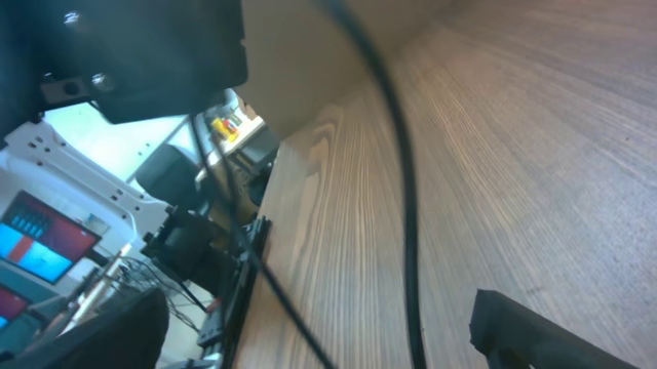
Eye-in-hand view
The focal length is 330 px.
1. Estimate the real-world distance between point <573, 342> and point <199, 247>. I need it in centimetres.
~48.4 centimetres
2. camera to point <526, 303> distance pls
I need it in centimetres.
Estimated at 22.9 centimetres.
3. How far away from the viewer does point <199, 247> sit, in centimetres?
Its depth is about 48.5 centimetres.
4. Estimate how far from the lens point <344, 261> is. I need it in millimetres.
About 401 millimetres from the camera.
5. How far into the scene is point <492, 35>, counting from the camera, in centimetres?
52.0 centimetres or so.
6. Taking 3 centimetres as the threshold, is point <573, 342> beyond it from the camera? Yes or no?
yes
